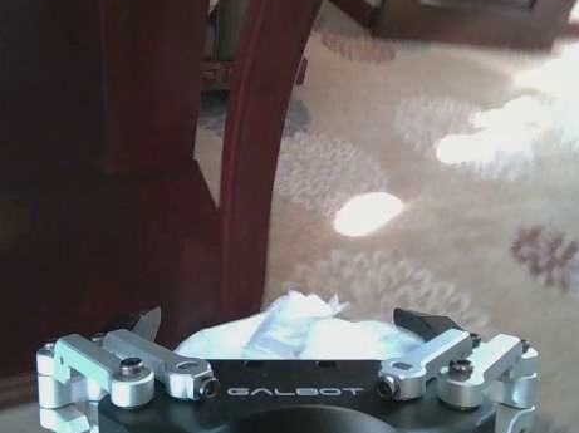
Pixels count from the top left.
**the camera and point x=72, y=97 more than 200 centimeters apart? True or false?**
false

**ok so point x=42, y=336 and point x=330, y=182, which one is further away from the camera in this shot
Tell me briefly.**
In this photo, of point x=42, y=336 and point x=330, y=182, the more distant one is point x=330, y=182.

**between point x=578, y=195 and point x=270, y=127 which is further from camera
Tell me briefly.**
Of the pair point x=578, y=195 and point x=270, y=127, the one farther out is point x=578, y=195.

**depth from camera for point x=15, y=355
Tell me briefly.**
The camera is separated from point x=15, y=355 by 64.6 centimeters.

